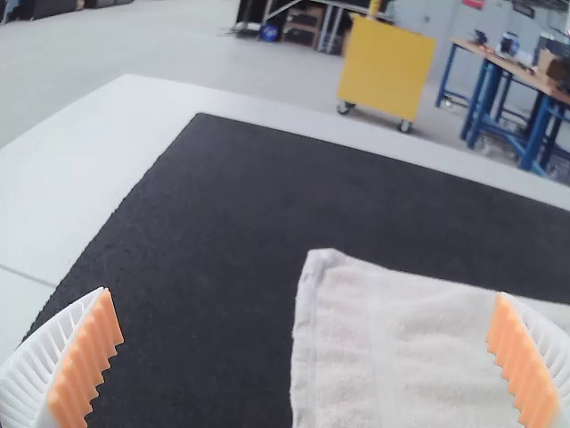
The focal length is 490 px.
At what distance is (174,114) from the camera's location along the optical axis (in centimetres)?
82.6

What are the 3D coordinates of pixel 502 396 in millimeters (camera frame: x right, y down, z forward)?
(173, 153, 378)

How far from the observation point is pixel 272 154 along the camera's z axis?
749 millimetres

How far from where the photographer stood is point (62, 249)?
0.42m

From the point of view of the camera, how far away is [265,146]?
0.77 metres

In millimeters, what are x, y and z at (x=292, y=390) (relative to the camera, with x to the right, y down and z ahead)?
(-11, 124, 346)

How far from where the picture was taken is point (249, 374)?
351 millimetres

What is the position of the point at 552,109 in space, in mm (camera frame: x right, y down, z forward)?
(1608, -744, 2766)

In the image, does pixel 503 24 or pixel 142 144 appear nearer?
pixel 142 144

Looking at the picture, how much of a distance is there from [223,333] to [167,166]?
317 mm

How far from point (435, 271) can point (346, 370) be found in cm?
21.9

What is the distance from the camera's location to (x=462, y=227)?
68.7 centimetres

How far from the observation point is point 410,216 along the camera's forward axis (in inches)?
26.42

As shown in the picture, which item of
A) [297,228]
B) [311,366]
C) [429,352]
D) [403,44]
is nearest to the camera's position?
[311,366]

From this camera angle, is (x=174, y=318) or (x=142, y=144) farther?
(x=142, y=144)

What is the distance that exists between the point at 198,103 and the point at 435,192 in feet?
1.57

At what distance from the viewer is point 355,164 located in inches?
31.56

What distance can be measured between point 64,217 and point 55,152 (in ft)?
0.58

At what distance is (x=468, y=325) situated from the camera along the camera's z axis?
46.8 cm

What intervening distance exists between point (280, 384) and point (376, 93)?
3.63m

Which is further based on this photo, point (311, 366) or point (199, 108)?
point (199, 108)

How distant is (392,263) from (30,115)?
2.62 meters

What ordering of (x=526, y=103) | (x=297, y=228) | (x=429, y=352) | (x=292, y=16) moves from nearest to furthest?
1. (x=429, y=352)
2. (x=297, y=228)
3. (x=526, y=103)
4. (x=292, y=16)
